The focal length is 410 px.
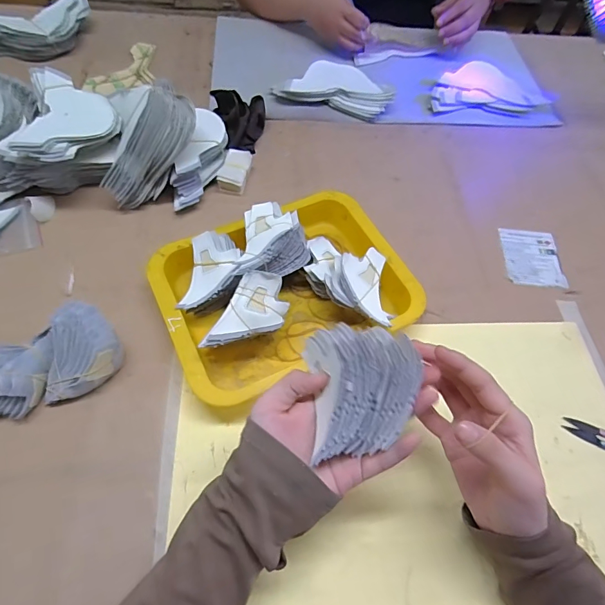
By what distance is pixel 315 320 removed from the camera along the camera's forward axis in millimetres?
449

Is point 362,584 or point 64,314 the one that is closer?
point 362,584

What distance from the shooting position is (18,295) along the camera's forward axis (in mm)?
447

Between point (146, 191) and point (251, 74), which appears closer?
point (146, 191)

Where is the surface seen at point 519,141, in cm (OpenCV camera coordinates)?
(32.8, -24.3, 62.2)

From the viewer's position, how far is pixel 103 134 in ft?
1.597

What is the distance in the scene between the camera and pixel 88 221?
49.7 cm

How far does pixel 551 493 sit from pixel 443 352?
0.700 feet

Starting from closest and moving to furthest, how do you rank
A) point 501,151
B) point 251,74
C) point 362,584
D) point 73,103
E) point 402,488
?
1. point 362,584
2. point 402,488
3. point 73,103
4. point 501,151
5. point 251,74

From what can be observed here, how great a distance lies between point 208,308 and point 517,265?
1.244 feet

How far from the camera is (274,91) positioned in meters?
0.633

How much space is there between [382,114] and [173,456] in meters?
0.558

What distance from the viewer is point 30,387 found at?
1.211 ft

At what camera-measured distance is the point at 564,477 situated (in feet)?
1.264

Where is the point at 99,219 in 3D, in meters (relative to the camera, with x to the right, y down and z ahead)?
(-0.247, -0.101, 0.499)

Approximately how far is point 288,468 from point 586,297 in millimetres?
432

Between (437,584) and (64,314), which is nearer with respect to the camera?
(437,584)

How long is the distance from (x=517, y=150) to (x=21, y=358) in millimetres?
679

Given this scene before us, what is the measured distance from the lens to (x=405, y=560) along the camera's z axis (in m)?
0.347

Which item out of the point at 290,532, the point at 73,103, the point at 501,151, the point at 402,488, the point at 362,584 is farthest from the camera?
the point at 501,151

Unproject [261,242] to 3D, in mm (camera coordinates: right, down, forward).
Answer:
(-42, -62, 421)

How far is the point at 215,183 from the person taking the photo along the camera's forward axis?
0.539 meters

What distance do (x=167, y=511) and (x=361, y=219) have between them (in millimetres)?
359
